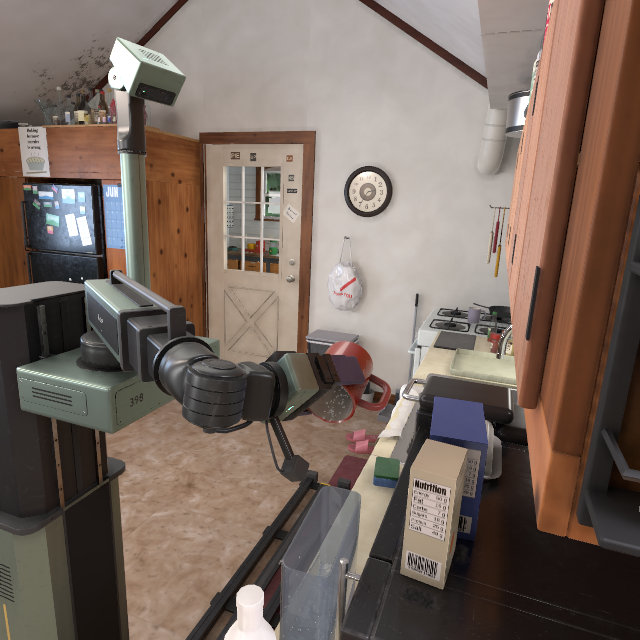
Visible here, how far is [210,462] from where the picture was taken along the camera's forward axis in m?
2.87

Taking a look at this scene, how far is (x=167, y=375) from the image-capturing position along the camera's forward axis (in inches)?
22.08

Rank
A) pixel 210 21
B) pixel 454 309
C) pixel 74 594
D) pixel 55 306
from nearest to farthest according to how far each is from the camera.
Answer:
pixel 55 306
pixel 74 594
pixel 454 309
pixel 210 21

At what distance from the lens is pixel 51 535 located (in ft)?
3.34

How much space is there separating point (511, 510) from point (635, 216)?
21.18 inches

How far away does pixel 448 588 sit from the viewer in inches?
20.64

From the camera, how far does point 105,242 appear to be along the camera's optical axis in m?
3.71

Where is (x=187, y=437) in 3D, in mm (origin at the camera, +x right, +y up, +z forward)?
(-903, -801, 3163)

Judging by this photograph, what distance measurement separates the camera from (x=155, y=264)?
11.995 feet

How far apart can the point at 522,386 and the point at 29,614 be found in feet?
3.93

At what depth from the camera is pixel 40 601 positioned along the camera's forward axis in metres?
1.03

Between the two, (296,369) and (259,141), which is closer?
(296,369)

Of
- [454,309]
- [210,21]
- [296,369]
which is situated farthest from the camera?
[210,21]

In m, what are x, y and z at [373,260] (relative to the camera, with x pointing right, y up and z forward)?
(0.422, 0.469, 3.659)

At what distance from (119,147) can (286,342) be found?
3.13 metres

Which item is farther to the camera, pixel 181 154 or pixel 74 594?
pixel 181 154

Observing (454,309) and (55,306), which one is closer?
(55,306)

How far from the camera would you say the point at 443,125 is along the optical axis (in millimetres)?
3276

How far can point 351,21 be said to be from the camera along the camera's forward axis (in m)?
3.35

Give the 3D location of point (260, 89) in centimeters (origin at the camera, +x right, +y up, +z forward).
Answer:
(-47.5, 183.8, 369.9)

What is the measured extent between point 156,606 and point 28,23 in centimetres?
382.6

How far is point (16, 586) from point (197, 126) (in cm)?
372.6

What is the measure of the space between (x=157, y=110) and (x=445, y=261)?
2.82 meters
